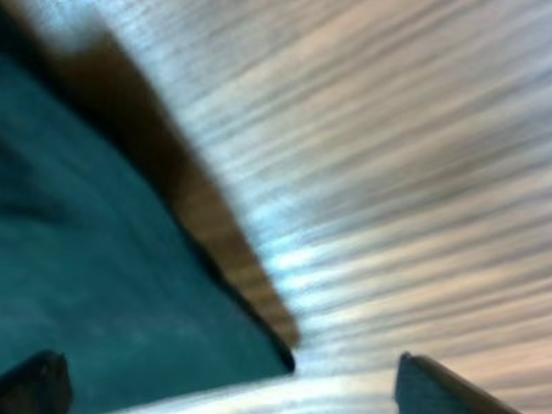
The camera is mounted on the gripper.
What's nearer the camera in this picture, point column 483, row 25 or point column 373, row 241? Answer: Point column 483, row 25.
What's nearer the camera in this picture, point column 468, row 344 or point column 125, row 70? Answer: Point column 125, row 70.
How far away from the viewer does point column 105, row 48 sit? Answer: 10.5 centimeters.
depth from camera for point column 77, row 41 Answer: 10.5 centimeters.
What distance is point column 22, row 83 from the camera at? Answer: 10.4 centimeters.
